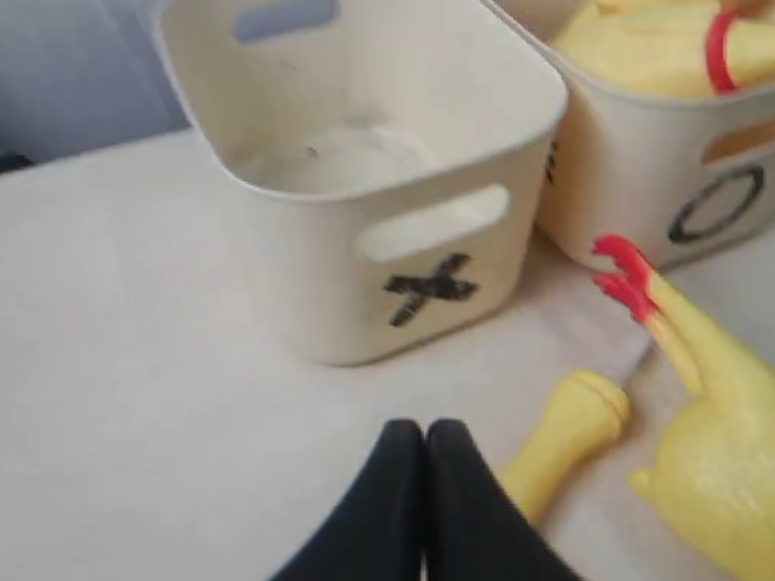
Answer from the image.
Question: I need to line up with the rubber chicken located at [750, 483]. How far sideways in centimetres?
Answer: right by 13.0

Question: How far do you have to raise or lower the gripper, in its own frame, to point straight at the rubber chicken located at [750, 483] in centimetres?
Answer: down by 10.8

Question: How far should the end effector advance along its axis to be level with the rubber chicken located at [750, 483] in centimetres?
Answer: 14.5

